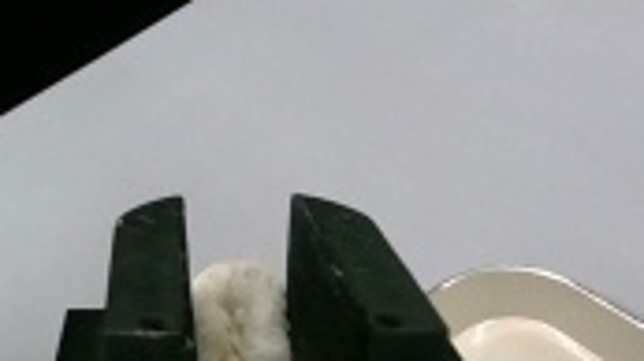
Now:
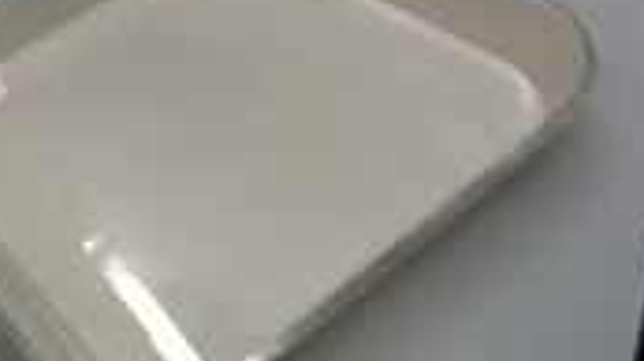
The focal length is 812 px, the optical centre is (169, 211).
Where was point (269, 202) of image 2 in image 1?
out of view
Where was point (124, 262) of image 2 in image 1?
out of view
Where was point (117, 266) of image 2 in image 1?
out of view
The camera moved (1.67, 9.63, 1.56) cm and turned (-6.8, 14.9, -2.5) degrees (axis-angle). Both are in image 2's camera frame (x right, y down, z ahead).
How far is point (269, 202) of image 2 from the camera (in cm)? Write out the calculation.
In image 1: out of view, so can't triangulate
Depth: about 19.4 cm
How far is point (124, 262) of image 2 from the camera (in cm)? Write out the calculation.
In image 1: out of view, so can't triangulate
Depth: about 19.0 cm
